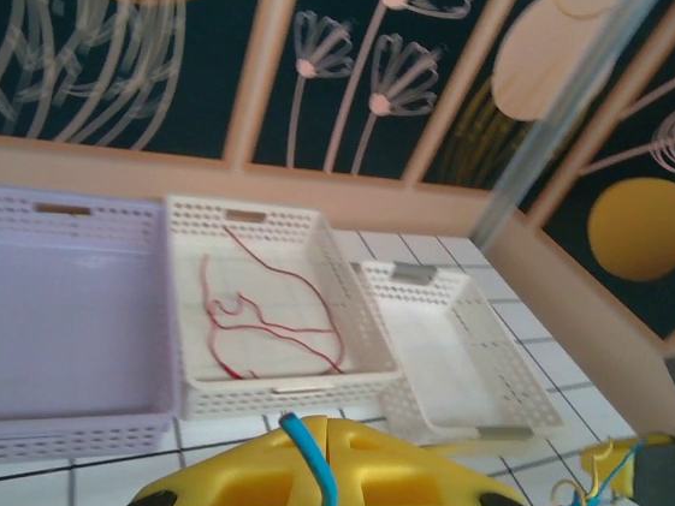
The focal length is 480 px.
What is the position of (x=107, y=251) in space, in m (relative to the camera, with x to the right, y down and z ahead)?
(-0.320, -0.002, 0.649)

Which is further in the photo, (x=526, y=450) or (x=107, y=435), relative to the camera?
(x=526, y=450)

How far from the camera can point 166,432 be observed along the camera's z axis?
44.2 cm

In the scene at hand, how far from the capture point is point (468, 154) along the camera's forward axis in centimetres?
94.6

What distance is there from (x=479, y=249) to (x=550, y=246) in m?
0.17

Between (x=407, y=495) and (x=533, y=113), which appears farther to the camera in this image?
(x=533, y=113)

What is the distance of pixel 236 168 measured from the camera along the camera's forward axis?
29.92 inches

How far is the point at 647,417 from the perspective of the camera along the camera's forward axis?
31.68 inches

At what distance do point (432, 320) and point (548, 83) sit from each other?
0.50 meters

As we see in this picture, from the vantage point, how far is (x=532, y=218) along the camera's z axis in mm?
1011

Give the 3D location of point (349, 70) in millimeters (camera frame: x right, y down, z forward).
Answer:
(18, -276, 728)

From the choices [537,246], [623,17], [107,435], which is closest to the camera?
[107,435]

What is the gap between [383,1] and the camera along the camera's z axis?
0.68 m

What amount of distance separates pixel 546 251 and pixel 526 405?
428 mm

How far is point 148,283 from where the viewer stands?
0.63m

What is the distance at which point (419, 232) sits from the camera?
3.397 ft

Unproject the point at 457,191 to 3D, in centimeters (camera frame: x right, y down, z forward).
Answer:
(24.9, -12.7, 100.3)

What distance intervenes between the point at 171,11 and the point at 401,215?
56.7 cm

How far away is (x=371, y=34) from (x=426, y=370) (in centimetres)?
49.8

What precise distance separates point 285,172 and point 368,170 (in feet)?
0.52

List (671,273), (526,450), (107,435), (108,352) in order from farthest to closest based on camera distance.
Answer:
(671,273), (526,450), (108,352), (107,435)

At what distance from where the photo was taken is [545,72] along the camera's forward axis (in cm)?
88.4

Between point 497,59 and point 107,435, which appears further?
point 497,59
